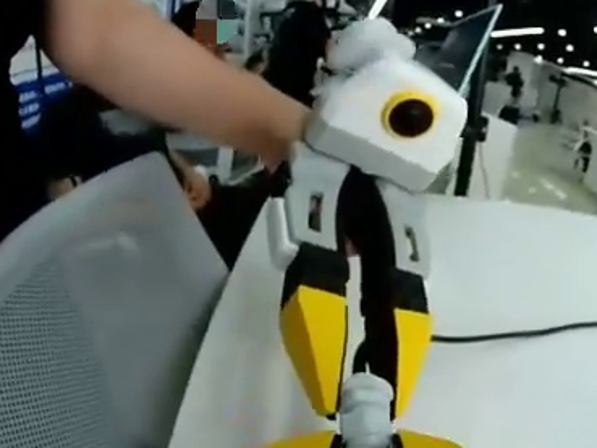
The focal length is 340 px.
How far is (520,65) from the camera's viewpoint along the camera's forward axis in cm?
449.4

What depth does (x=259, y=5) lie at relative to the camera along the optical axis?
3926mm

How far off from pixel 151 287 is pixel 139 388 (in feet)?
0.313

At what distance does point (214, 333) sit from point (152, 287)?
0.074 metres

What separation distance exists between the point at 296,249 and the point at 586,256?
539mm

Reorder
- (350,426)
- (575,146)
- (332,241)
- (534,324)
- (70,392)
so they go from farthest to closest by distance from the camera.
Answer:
(575,146)
(534,324)
(70,392)
(332,241)
(350,426)

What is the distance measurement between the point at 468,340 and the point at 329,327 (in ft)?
0.750

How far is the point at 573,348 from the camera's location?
253 mm

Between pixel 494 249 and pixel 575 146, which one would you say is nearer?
pixel 494 249

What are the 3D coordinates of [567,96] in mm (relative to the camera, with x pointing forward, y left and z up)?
(4055, -4218, 2302)

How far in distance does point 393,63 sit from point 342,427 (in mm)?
158

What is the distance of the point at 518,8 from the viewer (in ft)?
12.845

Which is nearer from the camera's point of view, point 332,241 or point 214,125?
point 332,241

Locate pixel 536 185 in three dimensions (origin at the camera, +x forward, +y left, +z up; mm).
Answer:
(3087, -2560, 508)

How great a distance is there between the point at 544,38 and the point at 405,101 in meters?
6.262

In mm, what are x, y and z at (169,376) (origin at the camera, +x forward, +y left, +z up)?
(265, 118, -128)

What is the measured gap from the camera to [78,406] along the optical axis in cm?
18.0

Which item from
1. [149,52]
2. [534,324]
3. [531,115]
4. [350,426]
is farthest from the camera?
[531,115]

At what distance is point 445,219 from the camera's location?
52.0cm

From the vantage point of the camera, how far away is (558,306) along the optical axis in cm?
31.4

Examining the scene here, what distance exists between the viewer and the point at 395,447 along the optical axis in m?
0.086

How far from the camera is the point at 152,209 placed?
12.95 inches

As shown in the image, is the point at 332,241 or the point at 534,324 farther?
the point at 534,324
